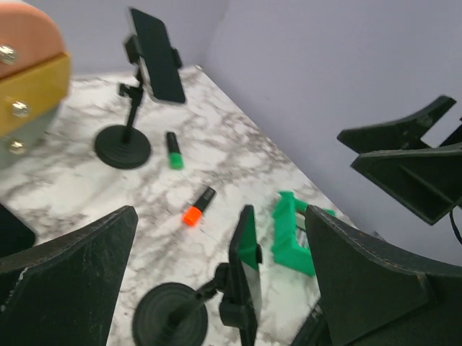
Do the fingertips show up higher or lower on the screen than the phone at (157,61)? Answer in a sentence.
In the frame, the fingertips appear lower than the phone at (157,61).
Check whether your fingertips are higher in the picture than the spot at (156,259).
Yes.
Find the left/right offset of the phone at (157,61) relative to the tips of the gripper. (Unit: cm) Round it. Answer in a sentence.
The horizontal offset in the image from the tool tip to the phone at (157,61) is 10 cm to the left.
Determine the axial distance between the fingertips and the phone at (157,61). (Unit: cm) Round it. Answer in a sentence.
The axial distance from the jaws to the phone at (157,61) is 31 cm.
